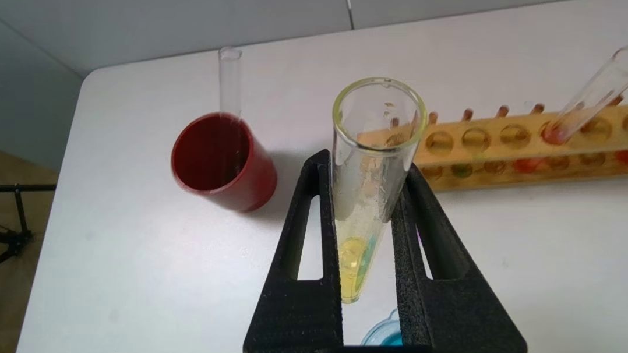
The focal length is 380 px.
The camera is separated from the dark red cup seen at column 222, row 160 by 424 millimetres.
distance from point column 387, row 42 to the dark red cup seen at column 222, row 160 is roughly 244 millimetres
In camera coordinates, point column 196, row 109 has a depth of 490 millimetres.
